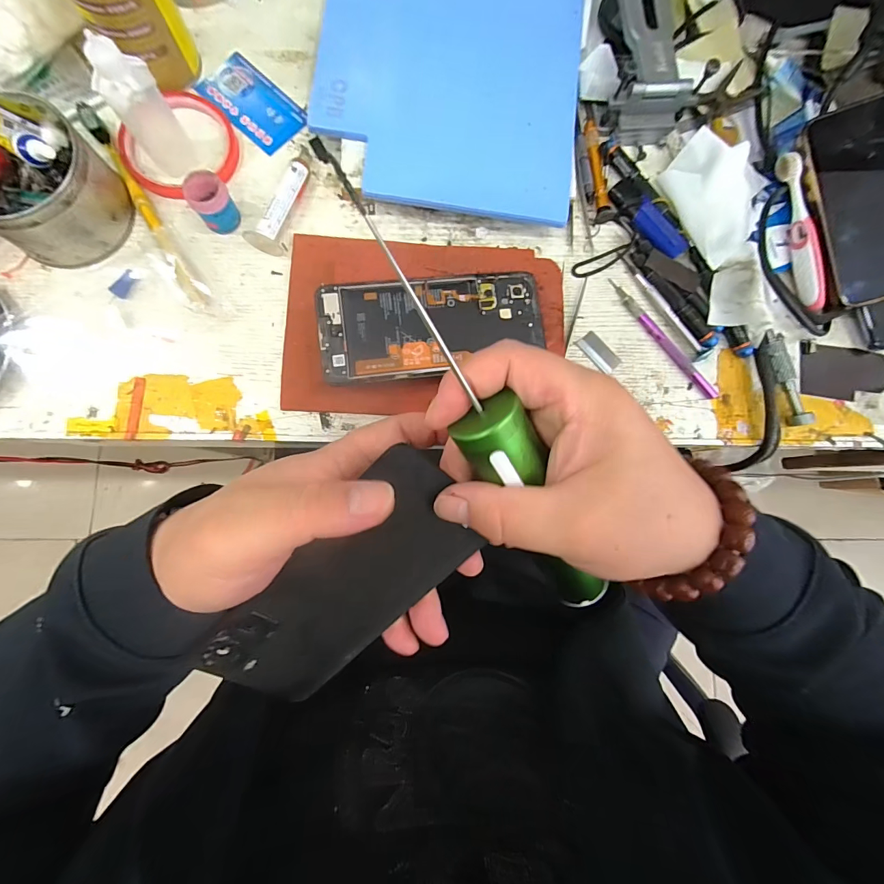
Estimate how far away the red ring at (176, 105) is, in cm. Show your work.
Edges: (133, 178), (227, 117)
Actual span across the view ≈ 9.4 cm
Apparent span = √((227 − 133)² + (178 − 117)²) = 112 px
Focal length ≈ 400 px
Distance from the camera = focal length × actual span / apparent span = 400 × 9.4 / 112 = 33.6 cm
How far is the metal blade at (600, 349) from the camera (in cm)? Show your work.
Edges: (582, 336), (614, 370)
Actual span across the view ≈ 4.0 cm
Apparent span = √((614 − 582)² + (370 − 336)²) = 47 px
Distance from the camera = focal length × actual span / apparent span = 400 × 4.0 / 47 = 34.0 cm
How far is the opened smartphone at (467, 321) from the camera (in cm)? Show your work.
Edges: (318, 336), (542, 318)
Actual span across the view ≈ 16.6 cm
Apparent span = √((542 − 318)² + (336 − 318)²) = 225 px
Distance from the camera = focal length × actual span / apparent span = 400 × 16.6 / 225 = 29.5 cm
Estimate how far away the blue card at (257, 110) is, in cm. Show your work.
Edges: (216, 70), (292, 139)
Actual span across the view ≈ 8.9 cm
Apparent span = √((292 − 216)² + (139 − 70)²) = 103 px
Distance from the camera = focal length × actual span / apparent span = 400 × 8.9 / 103 = 34.6 cm
